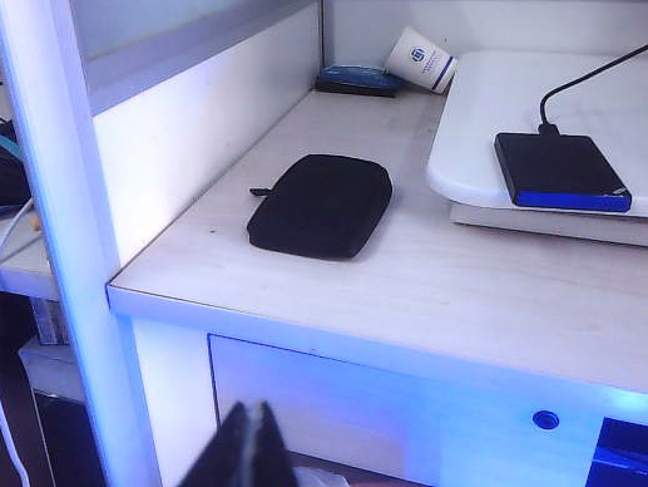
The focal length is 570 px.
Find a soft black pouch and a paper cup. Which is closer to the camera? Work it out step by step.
Soft black pouch: pixel (322, 210), depth ≈ 49.6 cm
Paper cup: pixel (418, 60), depth ≈ 82.6 cm
Compare the depths: 49.6 < 82.6
Closer to the camera: soft black pouch
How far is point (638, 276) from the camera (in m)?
0.441
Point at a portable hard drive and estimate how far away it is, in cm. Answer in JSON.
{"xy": [552, 172], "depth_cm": 44.6}
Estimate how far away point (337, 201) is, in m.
0.506
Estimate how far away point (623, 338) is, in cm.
38.2
